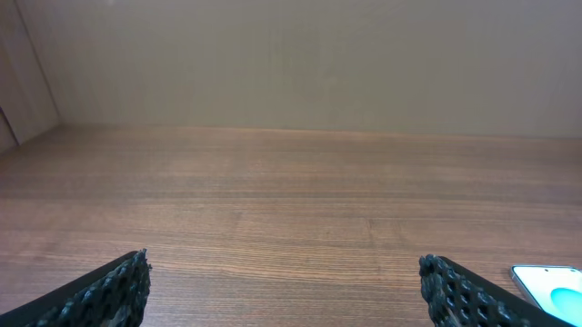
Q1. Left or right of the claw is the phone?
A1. right

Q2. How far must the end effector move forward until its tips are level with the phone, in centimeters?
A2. approximately 13.5 centimeters

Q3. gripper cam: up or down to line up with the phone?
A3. down

